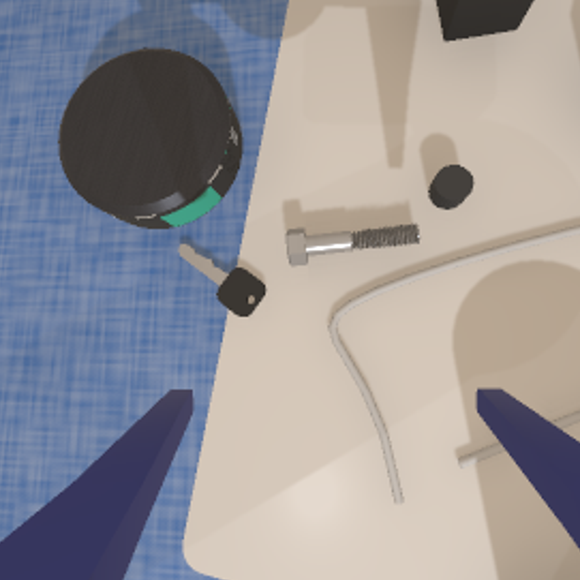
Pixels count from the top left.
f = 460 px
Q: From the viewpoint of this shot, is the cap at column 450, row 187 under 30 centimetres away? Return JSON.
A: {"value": true}
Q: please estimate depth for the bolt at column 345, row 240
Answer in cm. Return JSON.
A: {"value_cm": 21.0}
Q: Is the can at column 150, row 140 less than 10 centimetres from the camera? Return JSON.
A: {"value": false}
